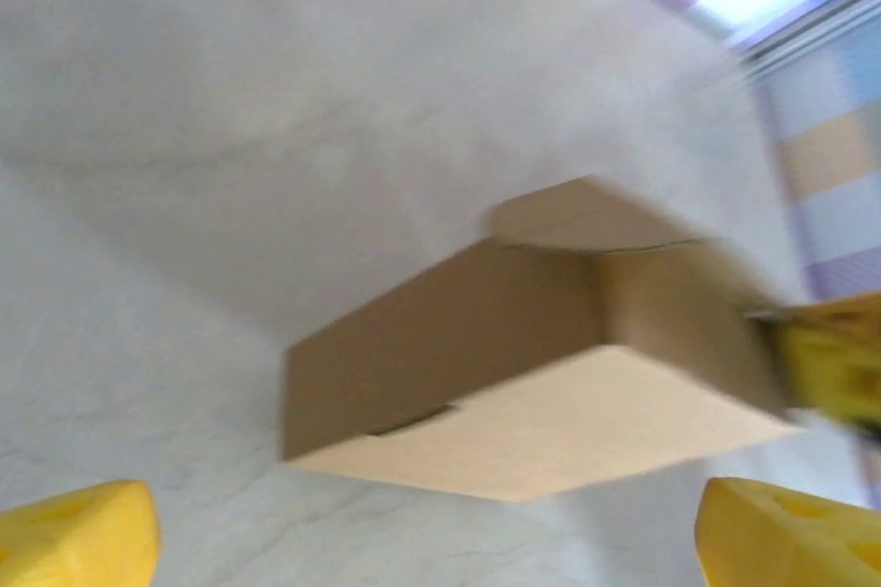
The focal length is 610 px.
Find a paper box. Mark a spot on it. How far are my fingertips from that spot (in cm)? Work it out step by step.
Where the fingertips would meet: at (425, 512), depth ≈ 9.3 cm
Paper box: at (521, 373), depth ≈ 16.8 cm
Ahead = object depth - fingertip depth = 16.8 - 9.3 = 7.5 cm
Right of the fingertips ≈ 2.7 cm
Down from the fingertips ≈ -1.0 cm
Distance = sqrt(ahead^2 + right^2 + down^2) = sqrt(7.5^2 + 2.7^2 + (-1.0)^2) = 8.0 cm
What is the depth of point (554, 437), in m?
0.219
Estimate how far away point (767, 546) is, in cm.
7.6
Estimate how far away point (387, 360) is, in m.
0.216
